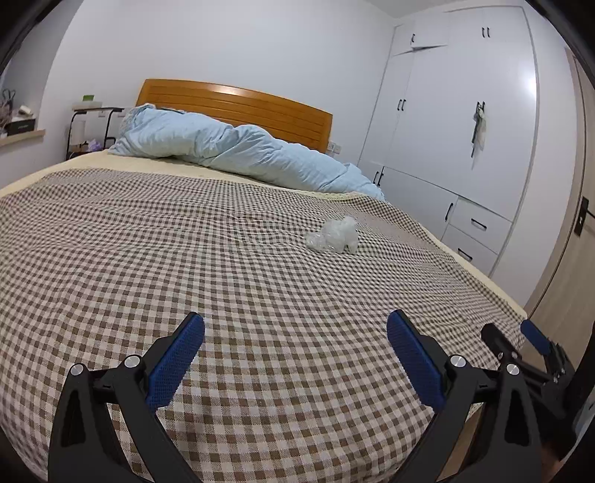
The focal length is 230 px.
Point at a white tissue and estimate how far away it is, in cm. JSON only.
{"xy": [337, 233], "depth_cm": 44.9}
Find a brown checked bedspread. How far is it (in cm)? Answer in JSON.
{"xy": [296, 388], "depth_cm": 15.3}
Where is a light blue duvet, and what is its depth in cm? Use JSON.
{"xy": [151, 131], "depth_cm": 86.9}
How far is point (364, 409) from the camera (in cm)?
14.6
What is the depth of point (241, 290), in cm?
24.4
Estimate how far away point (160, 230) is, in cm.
32.1
